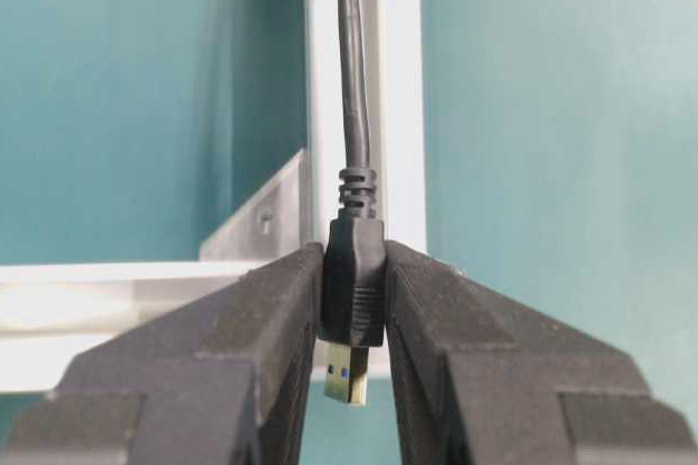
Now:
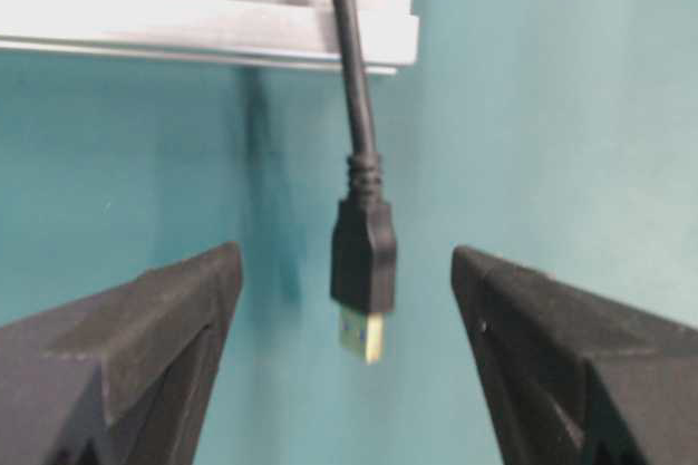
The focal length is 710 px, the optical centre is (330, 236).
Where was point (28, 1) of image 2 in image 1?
hidden
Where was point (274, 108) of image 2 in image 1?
[311, 399]
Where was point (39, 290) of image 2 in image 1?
out of view
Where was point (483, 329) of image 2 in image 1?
on the gripper
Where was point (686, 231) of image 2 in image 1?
out of view
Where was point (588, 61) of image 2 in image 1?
[595, 327]
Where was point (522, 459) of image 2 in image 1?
on the gripper
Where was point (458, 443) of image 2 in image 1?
out of view
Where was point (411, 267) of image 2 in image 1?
out of view
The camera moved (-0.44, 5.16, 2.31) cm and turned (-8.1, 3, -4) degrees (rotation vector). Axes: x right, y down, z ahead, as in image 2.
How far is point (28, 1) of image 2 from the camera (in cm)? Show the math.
Match in image 1: hidden, so can't triangulate
Estimated depth ~ 15.3 cm
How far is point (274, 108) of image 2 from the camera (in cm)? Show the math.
Match in image 1: (311, 399)
Lens distortion: small
Without the rotation = (311, 399) rotated by (8.1, -3, 4) degrees = (267, 293)
Shift in y = 293 - 108 = 185 px
Pixels from centre = 293 - 236 = 57 px
Depth = (focal length * move down - pixels from centre * move ahead) / shift = (710 * 5.16 - 57 * 2.31) / 185 = (3663.6 - 131.67) / 185 = 3531.93 / 185 = 19.1 cm
